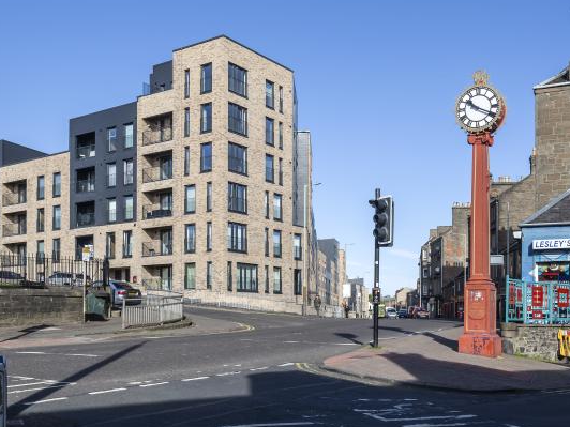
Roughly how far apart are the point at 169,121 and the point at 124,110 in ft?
16.2

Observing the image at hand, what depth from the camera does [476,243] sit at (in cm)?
2137

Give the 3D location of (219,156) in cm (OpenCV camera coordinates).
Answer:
(-483, -418, 6066)

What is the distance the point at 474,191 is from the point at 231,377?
9.09 meters

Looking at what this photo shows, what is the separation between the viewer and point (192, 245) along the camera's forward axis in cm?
6197

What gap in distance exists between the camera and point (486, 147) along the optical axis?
21.8m

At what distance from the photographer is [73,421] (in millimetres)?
10569

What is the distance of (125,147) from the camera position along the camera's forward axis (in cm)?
6806

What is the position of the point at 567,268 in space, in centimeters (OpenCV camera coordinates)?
(867, 168, 2477)

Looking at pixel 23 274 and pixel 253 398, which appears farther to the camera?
pixel 23 274

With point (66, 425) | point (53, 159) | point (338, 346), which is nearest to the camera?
point (66, 425)

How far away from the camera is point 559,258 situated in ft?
81.6

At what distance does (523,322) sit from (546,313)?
0.94m

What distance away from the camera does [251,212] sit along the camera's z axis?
6320 cm

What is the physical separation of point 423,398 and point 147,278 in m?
52.3

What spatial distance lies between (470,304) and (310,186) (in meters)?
57.8

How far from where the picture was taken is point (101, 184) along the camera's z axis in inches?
2750

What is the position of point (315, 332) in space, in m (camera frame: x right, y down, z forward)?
(1.11, 4.31, 29.86)

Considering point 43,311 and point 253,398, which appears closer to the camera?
point 253,398

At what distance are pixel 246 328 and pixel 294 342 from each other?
9.46 m

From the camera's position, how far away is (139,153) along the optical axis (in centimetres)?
6610

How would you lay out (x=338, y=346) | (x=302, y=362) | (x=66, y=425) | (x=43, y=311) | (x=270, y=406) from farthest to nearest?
(x=43, y=311) > (x=338, y=346) > (x=302, y=362) > (x=270, y=406) > (x=66, y=425)

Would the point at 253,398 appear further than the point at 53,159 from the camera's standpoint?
No
